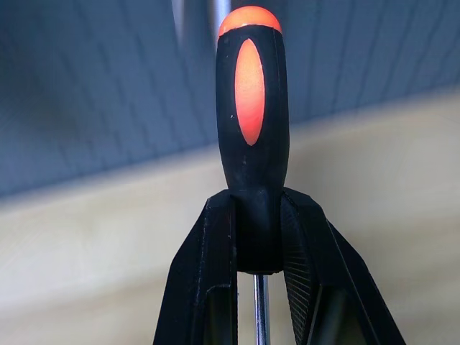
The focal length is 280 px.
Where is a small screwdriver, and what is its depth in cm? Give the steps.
Position in the image: (251, 108)
Endpoints: (225, 176), (284, 174)
Apparent size = √((284 - 225)² + (176 - 174)²) = 59 px
True size ≈ 1.9 cm
Distance from the camera = focal length × true size / apparent size = 280 × 1.9 / 59 = 9.0 cm
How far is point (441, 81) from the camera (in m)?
0.282
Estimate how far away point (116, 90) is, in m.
0.236
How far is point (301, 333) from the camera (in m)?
0.069
